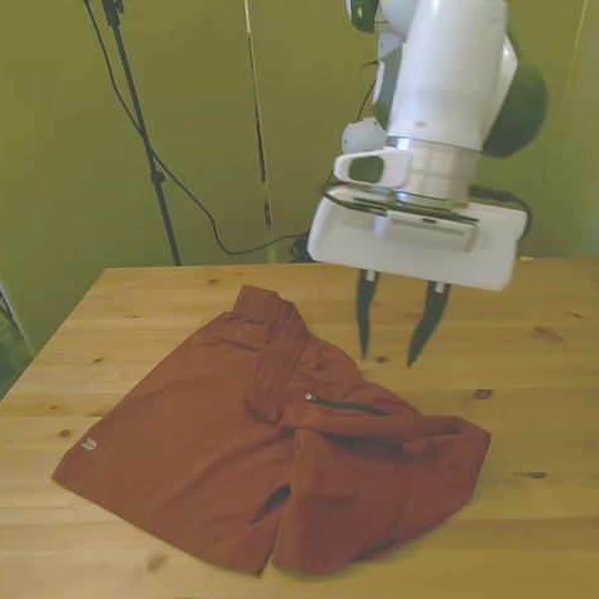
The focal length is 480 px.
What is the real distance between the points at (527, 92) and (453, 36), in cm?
13.2
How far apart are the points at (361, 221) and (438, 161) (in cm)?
9.0
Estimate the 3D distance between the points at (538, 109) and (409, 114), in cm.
16.0
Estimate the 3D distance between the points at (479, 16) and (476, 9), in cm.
0.7
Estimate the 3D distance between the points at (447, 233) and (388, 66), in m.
0.169
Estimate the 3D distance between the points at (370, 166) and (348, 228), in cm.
6.2
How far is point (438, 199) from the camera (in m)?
0.428
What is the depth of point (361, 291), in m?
0.487
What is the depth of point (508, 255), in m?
0.461
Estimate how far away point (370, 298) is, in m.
0.489
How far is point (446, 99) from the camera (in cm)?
40.4
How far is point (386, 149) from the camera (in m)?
0.444
